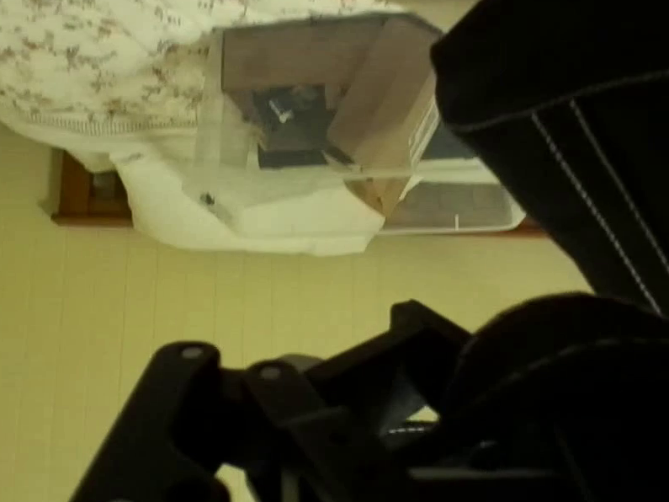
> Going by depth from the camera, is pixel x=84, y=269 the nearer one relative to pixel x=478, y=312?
yes
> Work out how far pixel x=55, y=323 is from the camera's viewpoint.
1.47 m
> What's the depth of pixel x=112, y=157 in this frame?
1.22 m
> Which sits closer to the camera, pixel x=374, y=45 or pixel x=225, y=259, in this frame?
pixel x=374, y=45
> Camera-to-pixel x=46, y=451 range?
1.42 m
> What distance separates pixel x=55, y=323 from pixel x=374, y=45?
1.04 m
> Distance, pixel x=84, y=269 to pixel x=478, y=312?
1.10 m
